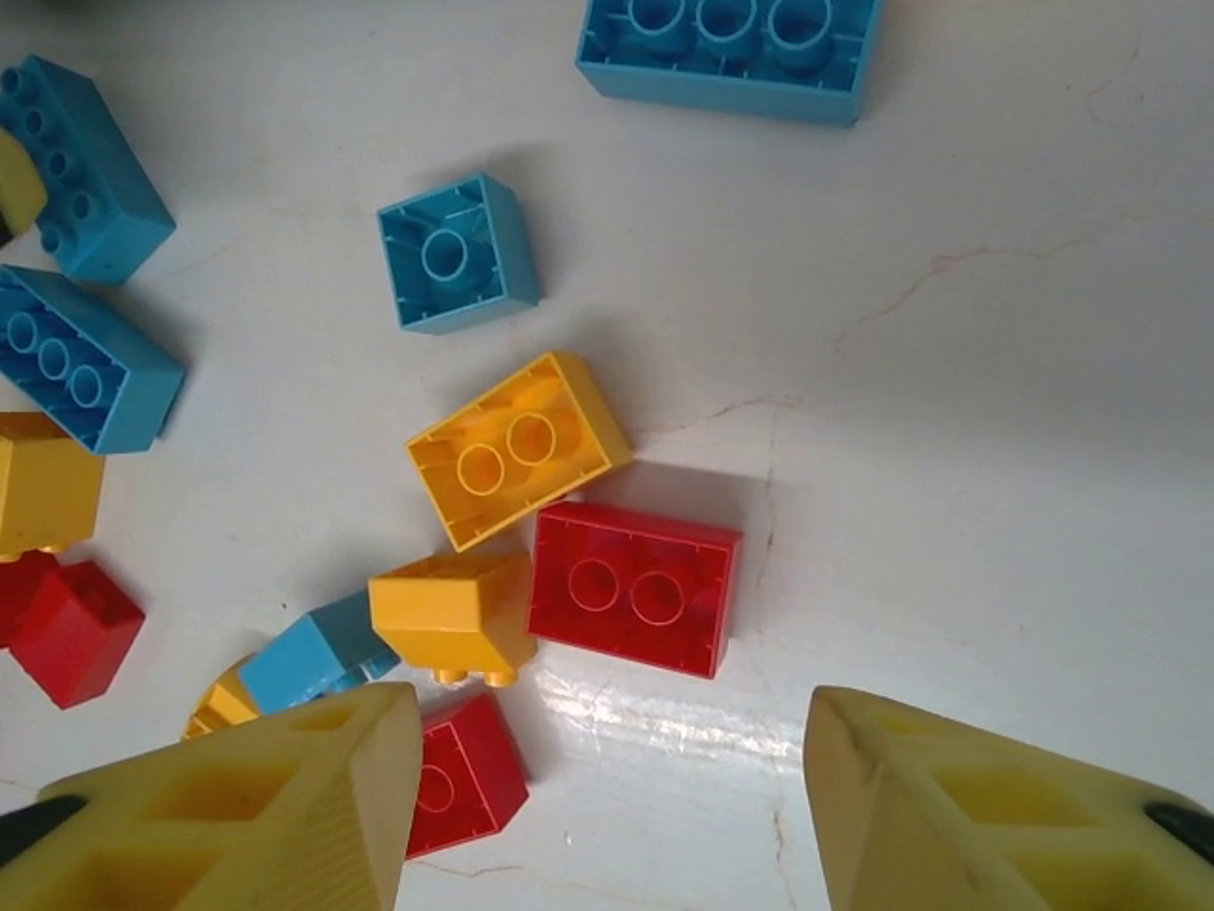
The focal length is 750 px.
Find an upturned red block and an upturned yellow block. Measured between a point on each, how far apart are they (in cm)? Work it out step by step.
Upturned red block: at (632, 585), depth ~ 17.7 cm
Upturned yellow block: at (516, 450), depth ~ 18.4 cm
Offset in the image plane ~ 4.3 cm
Depth offset = 18.4 - 17.7 = 0.7 cm
Total distance = sqrt(offset in the image plane**2 + depth offset**2) = sqrt(4.3**2 + 0.7**2) = 4.4 cm
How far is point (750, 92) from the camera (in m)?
0.162
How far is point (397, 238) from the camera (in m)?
0.192
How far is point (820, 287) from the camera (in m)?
0.179
